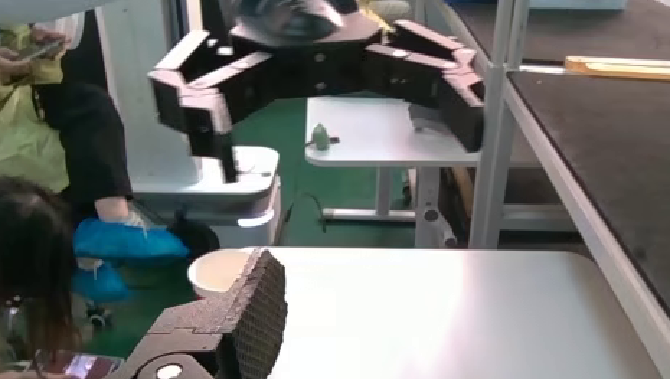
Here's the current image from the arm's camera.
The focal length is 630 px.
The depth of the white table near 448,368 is 75.5 centimetres.
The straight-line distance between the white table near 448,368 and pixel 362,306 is 16.9 centimetres.
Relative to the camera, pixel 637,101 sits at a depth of 95.6 centimetres.
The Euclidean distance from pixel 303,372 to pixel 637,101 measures 66.5 centimetres.
